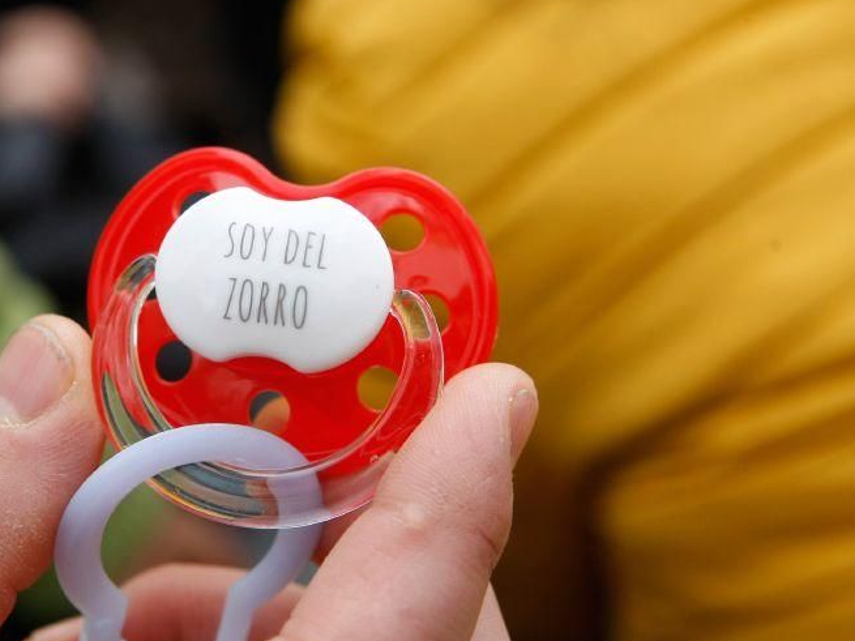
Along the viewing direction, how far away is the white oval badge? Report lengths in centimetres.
17.3 centimeters
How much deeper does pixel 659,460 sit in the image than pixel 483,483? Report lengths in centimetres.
6.8 centimeters
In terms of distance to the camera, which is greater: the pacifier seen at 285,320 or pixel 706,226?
Pixel 706,226
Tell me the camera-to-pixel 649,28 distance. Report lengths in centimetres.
22.8 centimeters
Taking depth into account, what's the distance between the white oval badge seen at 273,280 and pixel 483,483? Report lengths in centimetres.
3.1 centimeters
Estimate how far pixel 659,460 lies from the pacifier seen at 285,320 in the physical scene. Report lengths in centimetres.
8.0 centimeters
